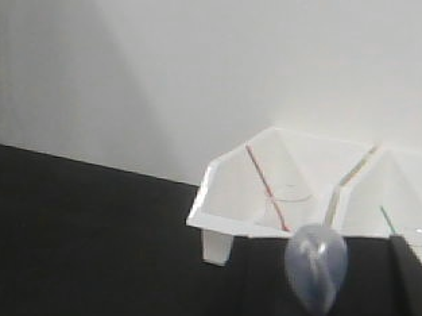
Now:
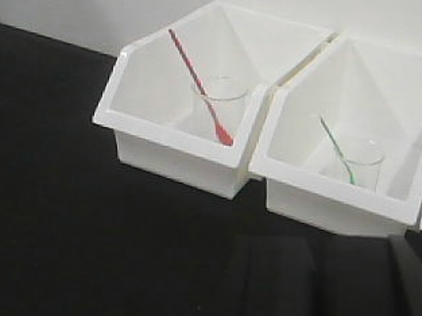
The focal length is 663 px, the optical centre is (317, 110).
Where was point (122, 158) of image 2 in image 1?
[206, 258]
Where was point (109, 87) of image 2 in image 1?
[200, 194]
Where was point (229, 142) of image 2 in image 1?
hidden
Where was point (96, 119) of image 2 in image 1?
[189, 221]
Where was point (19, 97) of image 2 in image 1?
[110, 216]
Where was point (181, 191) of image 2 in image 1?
hidden
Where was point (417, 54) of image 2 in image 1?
out of view
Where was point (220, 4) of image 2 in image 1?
[276, 129]
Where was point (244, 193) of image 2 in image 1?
hidden
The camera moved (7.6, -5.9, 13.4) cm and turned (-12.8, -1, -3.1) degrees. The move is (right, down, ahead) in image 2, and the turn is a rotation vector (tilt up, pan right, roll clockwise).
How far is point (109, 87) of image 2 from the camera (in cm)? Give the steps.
Same point in image 1: (200, 194)
Lens distortion: small
Without the rotation = (200, 194) rotated by (12.8, 1, 3.1) degrees = (212, 39)
Disparity in x = 212 - 109 = 103 px
Pixels from centre = 212 - 317 = -105 px
Depth = (focal length * move right - pixels from centre * move ahead) / disparity = (663 * 7.6 - (-105) * 13.4) / 103 = (5038.8 - (-1407)) / 103 = 6445.8 / 103 = 62.6 cm
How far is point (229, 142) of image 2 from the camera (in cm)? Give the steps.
Same point in image 1: hidden, so can't triangulate
Depth by eye: about 68.5 cm
